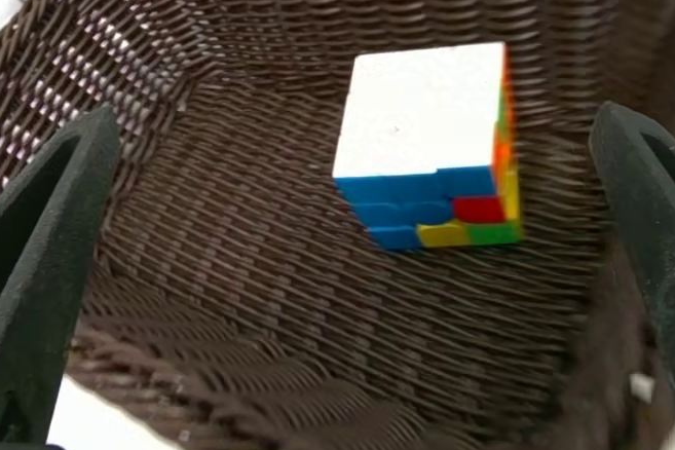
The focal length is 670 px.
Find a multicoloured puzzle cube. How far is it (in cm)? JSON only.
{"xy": [428, 130], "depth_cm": 23.0}
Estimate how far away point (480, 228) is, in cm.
25.0
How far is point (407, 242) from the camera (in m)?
0.270
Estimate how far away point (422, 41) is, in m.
0.286
